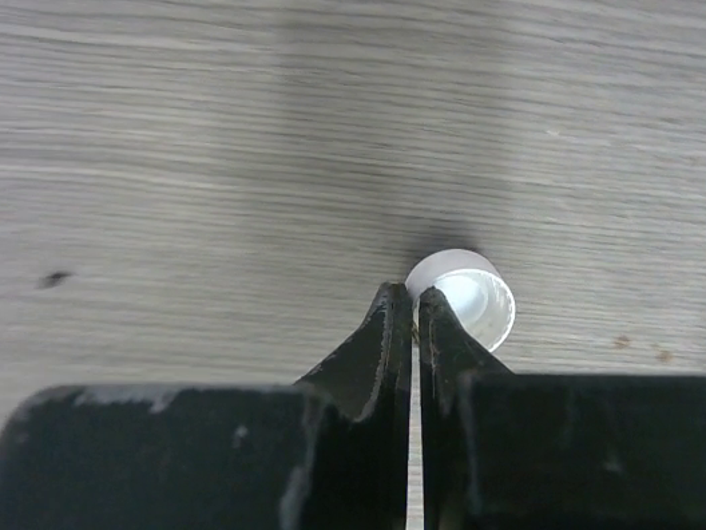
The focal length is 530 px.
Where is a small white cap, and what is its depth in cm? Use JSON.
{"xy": [482, 301], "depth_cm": 16.3}
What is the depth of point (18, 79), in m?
0.136
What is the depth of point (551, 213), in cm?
15.7
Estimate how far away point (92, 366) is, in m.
0.166
